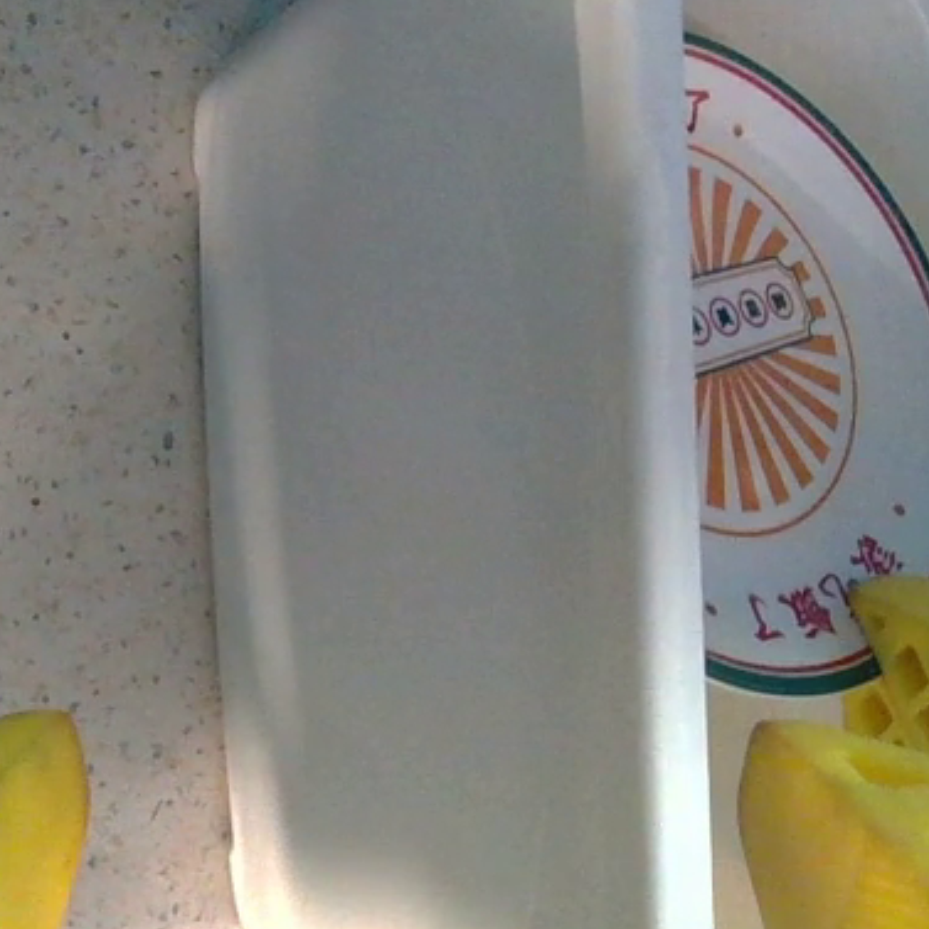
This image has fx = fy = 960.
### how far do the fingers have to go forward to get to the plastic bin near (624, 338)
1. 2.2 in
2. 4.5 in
1.

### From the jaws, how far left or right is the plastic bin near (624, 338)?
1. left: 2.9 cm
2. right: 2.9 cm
2.

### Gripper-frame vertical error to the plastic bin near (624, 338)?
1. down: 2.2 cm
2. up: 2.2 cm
2.

